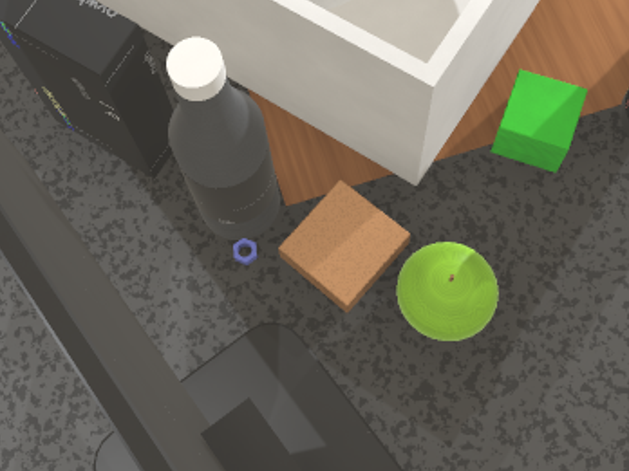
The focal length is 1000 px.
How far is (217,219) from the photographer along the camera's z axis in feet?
2.269

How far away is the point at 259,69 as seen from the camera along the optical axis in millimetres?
718

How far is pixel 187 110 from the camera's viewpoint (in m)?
0.553

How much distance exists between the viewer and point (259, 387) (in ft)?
2.277

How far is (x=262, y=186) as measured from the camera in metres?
0.660

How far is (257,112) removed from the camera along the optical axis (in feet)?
1.983

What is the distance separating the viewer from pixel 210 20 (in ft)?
2.259

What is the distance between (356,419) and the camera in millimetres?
686

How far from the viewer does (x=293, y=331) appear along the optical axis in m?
0.705
